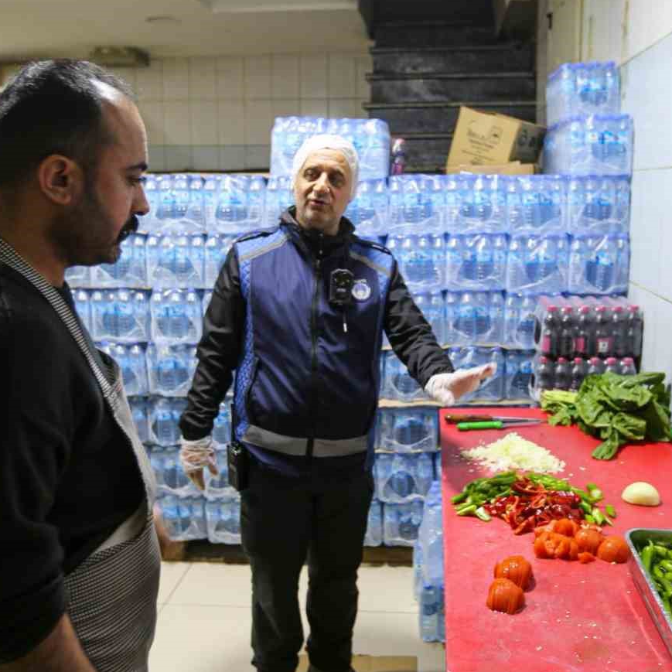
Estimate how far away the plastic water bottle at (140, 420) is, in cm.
350.2
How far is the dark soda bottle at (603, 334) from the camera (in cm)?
285.0
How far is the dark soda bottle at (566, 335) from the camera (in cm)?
286.3
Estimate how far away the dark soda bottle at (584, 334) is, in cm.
284.8
